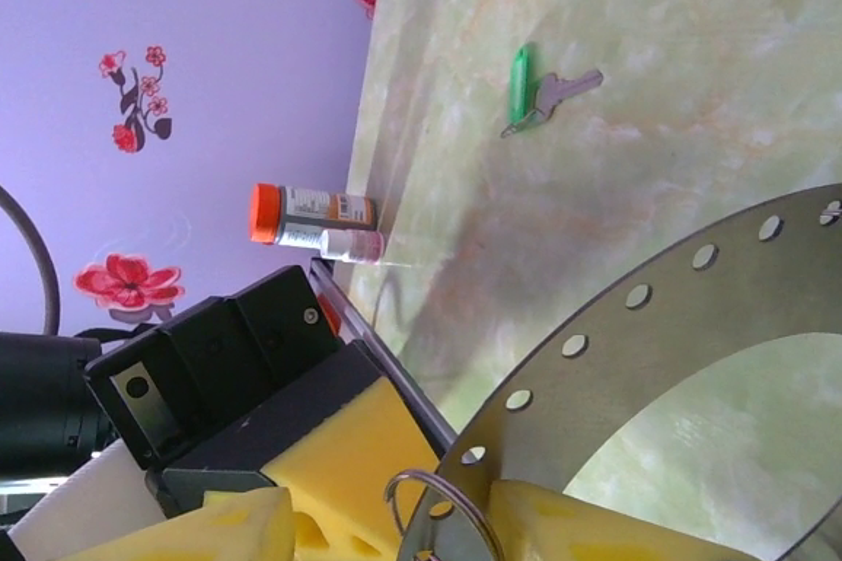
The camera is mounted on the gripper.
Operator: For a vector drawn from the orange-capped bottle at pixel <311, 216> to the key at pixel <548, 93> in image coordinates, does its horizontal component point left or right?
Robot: right
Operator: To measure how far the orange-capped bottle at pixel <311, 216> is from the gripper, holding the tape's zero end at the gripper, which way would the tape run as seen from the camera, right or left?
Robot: left
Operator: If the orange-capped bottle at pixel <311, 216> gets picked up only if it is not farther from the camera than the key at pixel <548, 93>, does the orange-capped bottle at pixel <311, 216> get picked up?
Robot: no
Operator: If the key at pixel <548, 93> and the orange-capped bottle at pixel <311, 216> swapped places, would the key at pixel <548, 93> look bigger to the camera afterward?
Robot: no
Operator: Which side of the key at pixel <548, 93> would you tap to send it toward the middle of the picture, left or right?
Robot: right
